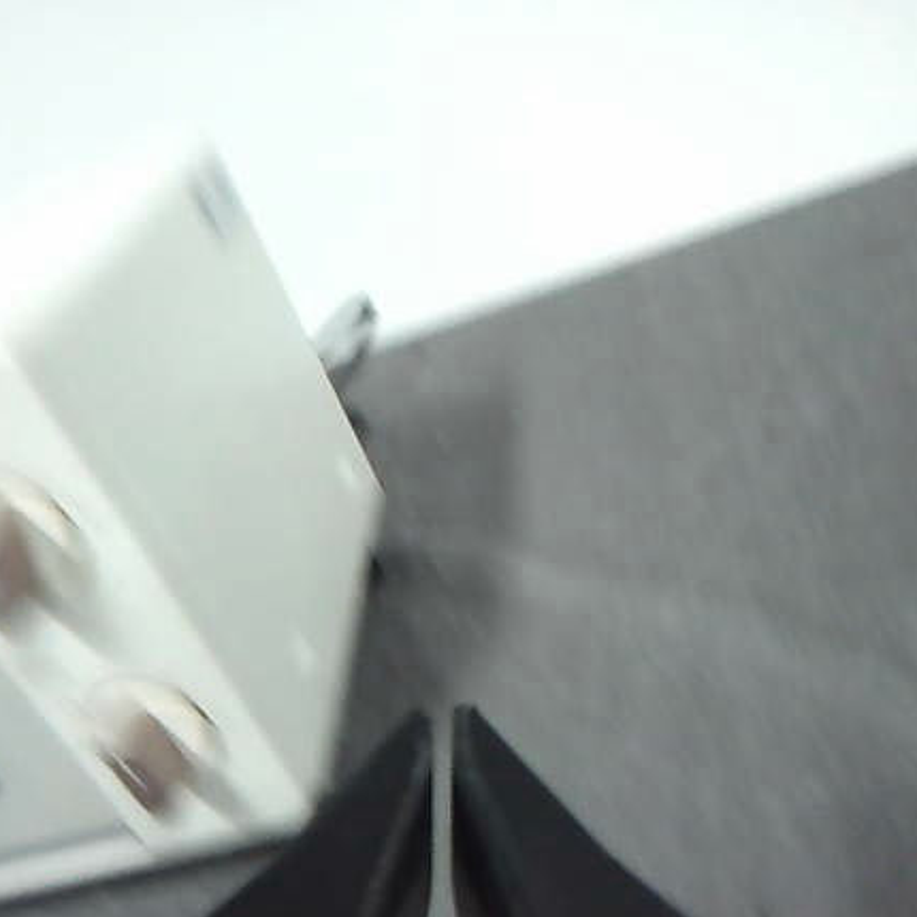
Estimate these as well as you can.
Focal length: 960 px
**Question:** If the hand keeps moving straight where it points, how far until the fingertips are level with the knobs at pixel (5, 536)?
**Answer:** 131 mm

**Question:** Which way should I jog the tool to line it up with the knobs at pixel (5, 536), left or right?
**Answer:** Left

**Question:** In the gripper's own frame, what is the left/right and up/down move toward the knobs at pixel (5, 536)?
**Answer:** Left: 115 mm and down: 27 mm

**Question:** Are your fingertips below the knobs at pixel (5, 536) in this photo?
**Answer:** Yes

